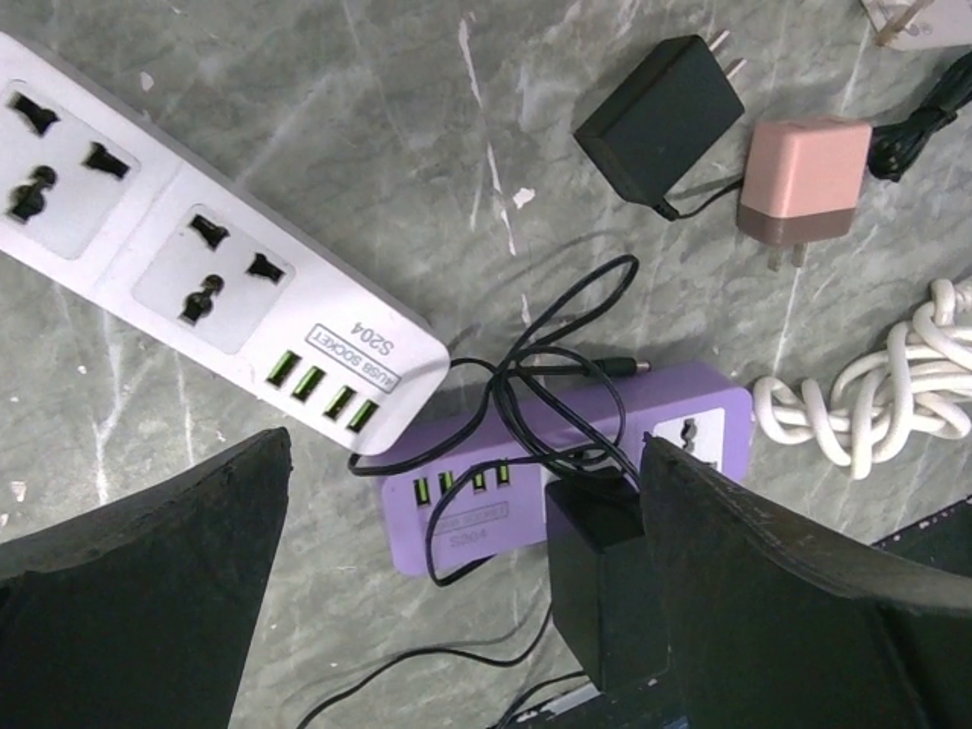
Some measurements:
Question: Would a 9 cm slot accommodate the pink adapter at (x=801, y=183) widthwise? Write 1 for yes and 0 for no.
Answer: 1

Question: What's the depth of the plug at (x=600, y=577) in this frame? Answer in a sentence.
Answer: From the lens, the plug at (x=600, y=577) is about 22.2 cm away.

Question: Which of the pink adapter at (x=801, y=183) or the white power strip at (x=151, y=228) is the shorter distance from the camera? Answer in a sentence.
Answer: Out of the pink adapter at (x=801, y=183) and the white power strip at (x=151, y=228), closest to the camera is the white power strip.

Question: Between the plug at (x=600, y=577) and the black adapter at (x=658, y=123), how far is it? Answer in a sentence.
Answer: A straight line from the black adapter at (x=658, y=123) to the plug at (x=600, y=577) would be 15.7 cm long.

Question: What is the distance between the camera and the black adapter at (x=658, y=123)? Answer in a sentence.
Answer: The camera is separated from the black adapter at (x=658, y=123) by 22.5 cm.

